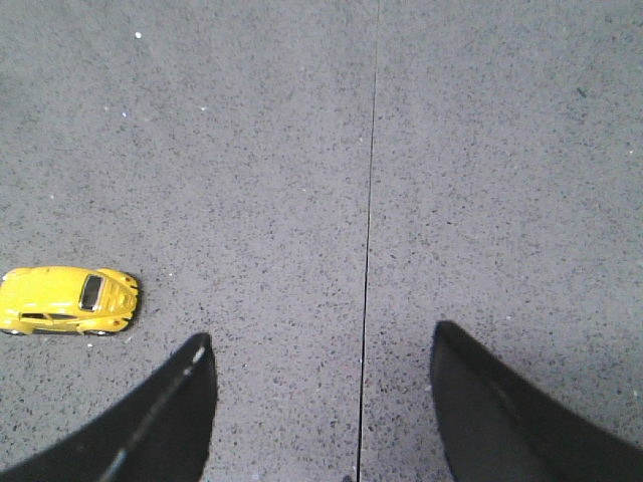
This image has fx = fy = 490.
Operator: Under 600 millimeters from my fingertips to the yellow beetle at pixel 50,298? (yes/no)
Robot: Yes.
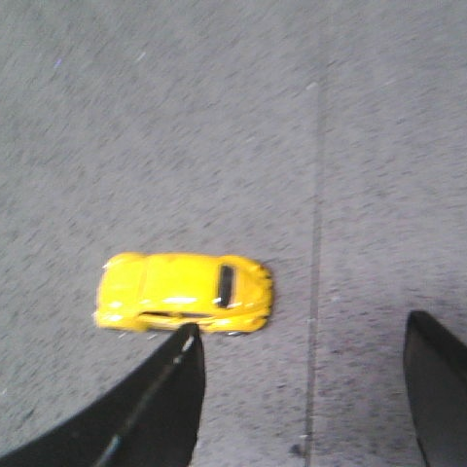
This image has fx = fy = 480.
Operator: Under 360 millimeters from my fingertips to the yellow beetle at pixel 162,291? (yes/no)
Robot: Yes.
